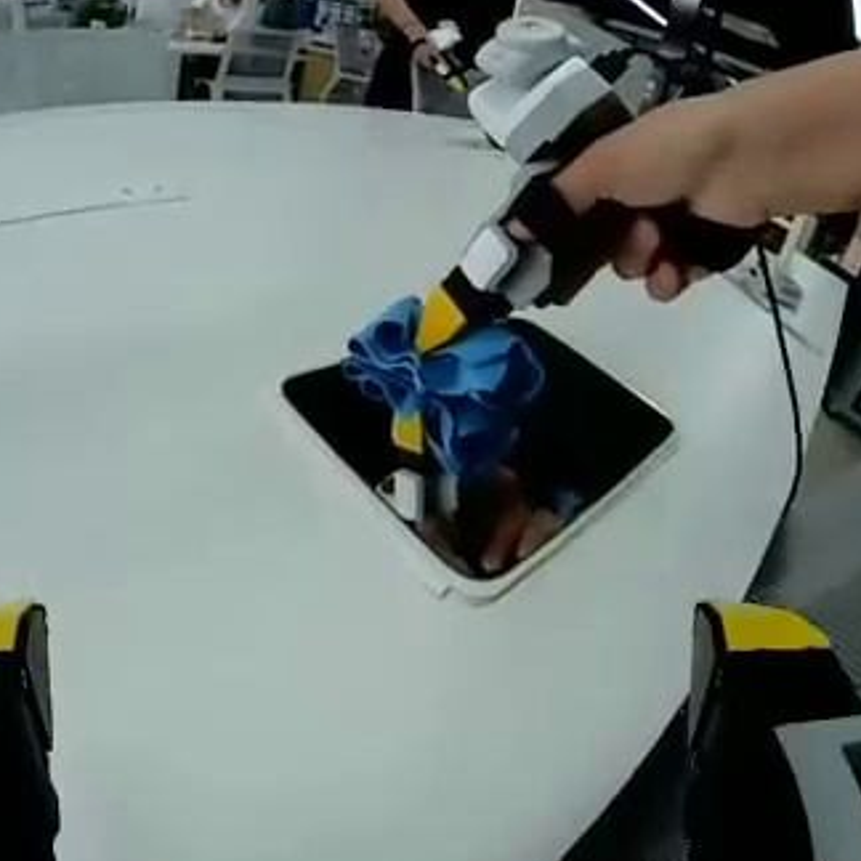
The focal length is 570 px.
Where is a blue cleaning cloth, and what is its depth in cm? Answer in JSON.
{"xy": [474, 389], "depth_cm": 30.1}
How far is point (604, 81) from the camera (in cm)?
23.0
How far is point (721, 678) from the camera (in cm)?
7.2
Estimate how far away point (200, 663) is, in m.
0.187
